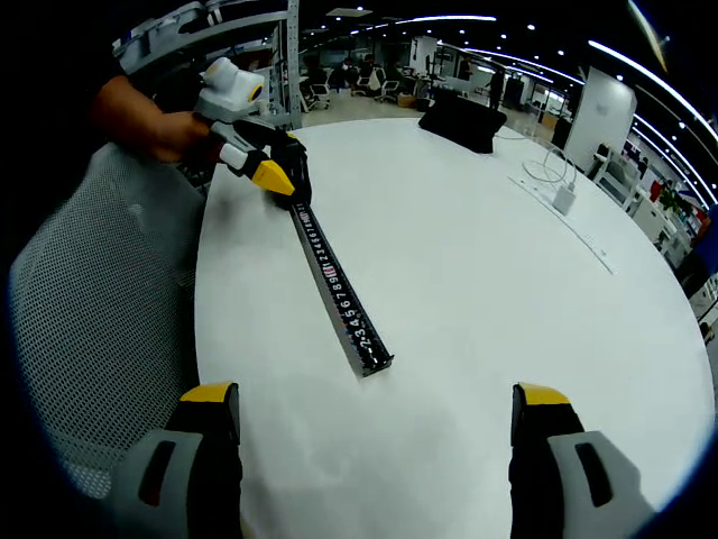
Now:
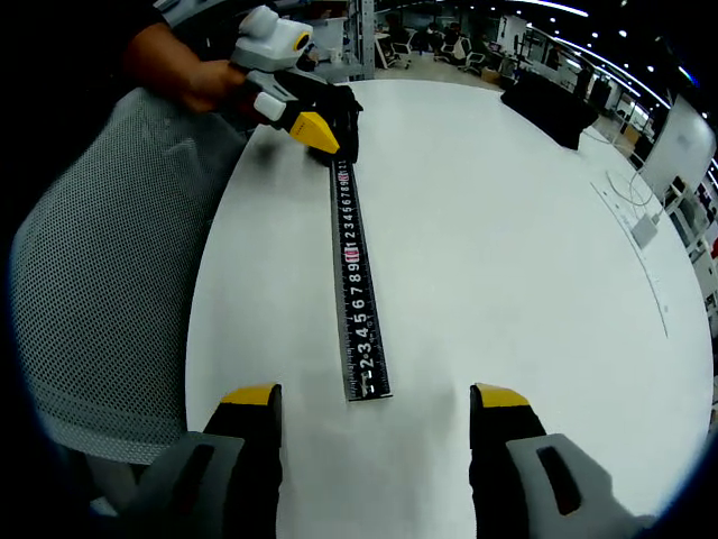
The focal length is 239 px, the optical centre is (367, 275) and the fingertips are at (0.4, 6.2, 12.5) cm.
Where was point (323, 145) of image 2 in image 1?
[282, 189]
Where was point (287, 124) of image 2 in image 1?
[249, 172]
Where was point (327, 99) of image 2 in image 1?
[279, 147]
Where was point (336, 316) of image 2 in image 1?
[335, 333]
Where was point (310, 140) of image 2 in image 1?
[270, 186]
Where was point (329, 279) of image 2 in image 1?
[318, 305]
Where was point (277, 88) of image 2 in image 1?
[238, 138]
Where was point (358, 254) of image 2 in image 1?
[334, 270]
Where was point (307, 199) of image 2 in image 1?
[278, 239]
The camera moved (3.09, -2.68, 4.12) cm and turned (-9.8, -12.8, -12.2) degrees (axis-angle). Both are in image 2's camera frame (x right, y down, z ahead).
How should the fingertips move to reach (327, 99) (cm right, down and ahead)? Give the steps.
Same point in image 1: (279, 147)
Lens distortion: large, but it has little effect on this depth
Without the rotation = (279, 147) rotated by (9.8, 12.8, 12.2) degrees = (364, 84)
Parallax in x = 364 - 327 = 37 px
Pixels from centre = 364 - 367 = -3 px
Depth = (focal length · move right - pixels from centre · move ahead) / parallax = (239 · 3.09 - (-3) · 4.12) / 37 = (738.51 - (-12.36)) / 37 = 750.87 / 37 = 20.3 cm
Right of the camera ≈ -4.4 cm
Down from the camera ≈ -19.0 cm
From the fingertips = (right, down, depth) - fingertips = (-4.4, -19.0, 20.3) - (0.4, 6.2, 12.5) = (-4.8, -25.2, 7.8) cm
Between the fingers? no
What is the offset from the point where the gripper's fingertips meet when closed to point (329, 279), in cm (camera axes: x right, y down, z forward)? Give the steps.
Same point in image 1: (318, 305)
Lens distortion: small
Without the rotation = (318, 305) rotated by (9.8, 12.8, 12.2) degrees = (371, 259)
Parallax in x = 371 - 329 = 42 px
Pixels from centre = 371 - 367 = 4 px
Depth = (focal length · move right - pixels from centre · move ahead) / parallax = (239 · 3.09 - 4 · 4.12) / 42 = (738.51 - 16.48) / 42 = 722.03 / 42 = 17.2 cm
Right of the camera = (x - centre x) · depth / focal length = (329 - 367) · 17.2 / 239 = -2.7 cm
Down from the camera = (y - centre y) · depth / focal length = (279 - 275) · 17.2 / 239 = 0.3 cm
From the fingertips = (right, down, depth) - fingertips = (-2.7, 0.3, 17.2) - (0.4, 6.2, 12.5) = (-3.1, -5.9, 4.7) cm
Between the fingers? no
